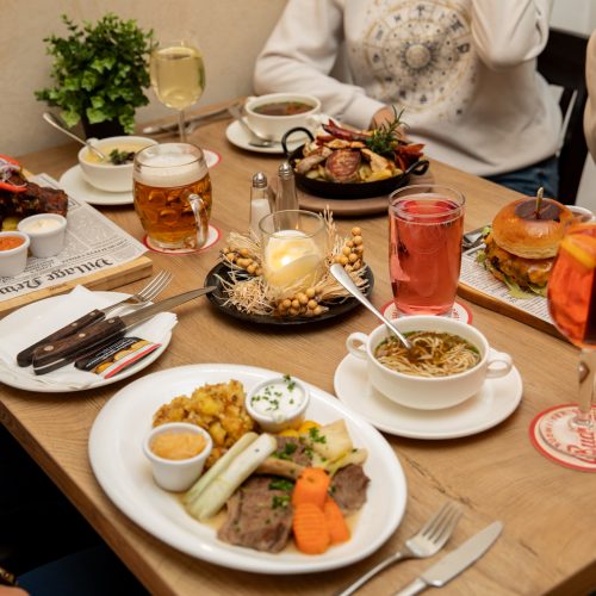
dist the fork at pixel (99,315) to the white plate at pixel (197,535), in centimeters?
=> 35.5 cm
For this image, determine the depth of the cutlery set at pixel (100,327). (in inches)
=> 51.3 in
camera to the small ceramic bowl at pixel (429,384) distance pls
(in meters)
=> 1.150 m
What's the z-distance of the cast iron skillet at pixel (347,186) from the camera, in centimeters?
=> 160.0 cm
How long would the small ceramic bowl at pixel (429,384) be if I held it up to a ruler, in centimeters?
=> 14.4 cm
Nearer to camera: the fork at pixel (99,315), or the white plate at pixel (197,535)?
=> The white plate
